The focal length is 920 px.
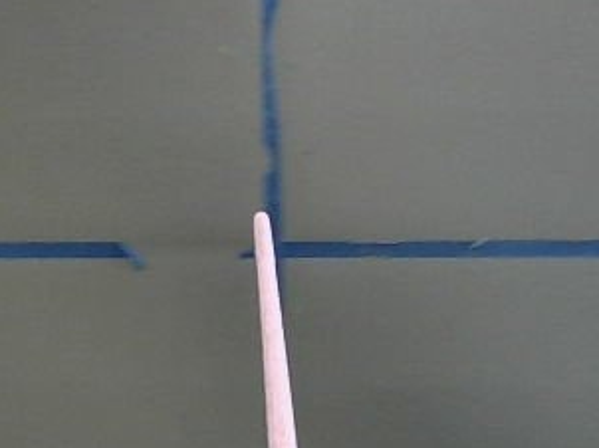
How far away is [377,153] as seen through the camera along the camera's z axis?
1.759ft

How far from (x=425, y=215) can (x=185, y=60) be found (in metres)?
0.166

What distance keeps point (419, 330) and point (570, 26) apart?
193mm

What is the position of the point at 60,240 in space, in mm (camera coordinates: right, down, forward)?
(-142, 10, 535)

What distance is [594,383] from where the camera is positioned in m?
0.539

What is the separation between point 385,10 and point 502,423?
0.810 ft

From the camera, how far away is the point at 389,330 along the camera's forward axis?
1.763 ft

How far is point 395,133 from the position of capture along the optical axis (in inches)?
21.11

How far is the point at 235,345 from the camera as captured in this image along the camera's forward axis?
21.12 inches

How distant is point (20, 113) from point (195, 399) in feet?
0.651

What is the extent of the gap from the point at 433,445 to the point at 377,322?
78 millimetres

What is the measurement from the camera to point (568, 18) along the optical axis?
0.536m

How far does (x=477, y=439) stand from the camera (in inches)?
21.20

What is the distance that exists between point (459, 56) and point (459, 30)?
0.015 metres

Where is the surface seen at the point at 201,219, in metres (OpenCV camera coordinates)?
(-0.058, -0.003, 0.535)

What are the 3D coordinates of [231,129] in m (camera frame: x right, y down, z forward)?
(-0.040, -0.055, 0.535)

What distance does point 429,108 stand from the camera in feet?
1.759

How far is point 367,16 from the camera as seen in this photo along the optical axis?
53.5 centimetres
